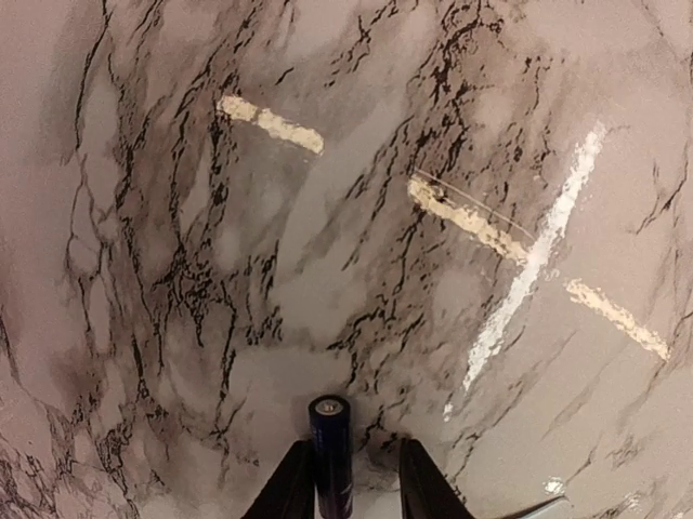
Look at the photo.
Query: Along the viewing direction, how far away is the battery at (330,461)?
Result: 0.090 metres
Query: What distance separates the spot at pixel (609,200) from the spot at pixel (360,430)?
Result: 0.088 metres
Query: From the camera, how far is the spot at pixel (239,255)?
Result: 0.081 metres
Query: Please report the distance between the lens and the marble worktop at (217,270).
Result: 0.082 metres
Query: I need the actual distance from the spot at pixel (239,255) to the battery at (330,461), not the on-screen one.
Result: 0.059 metres
Query: What's the range from the camera to the spot at pixel (541,417)?
Result: 0.090 metres
Query: please estimate depth for the spot at pixel (360,430)
Result: 0.092 metres
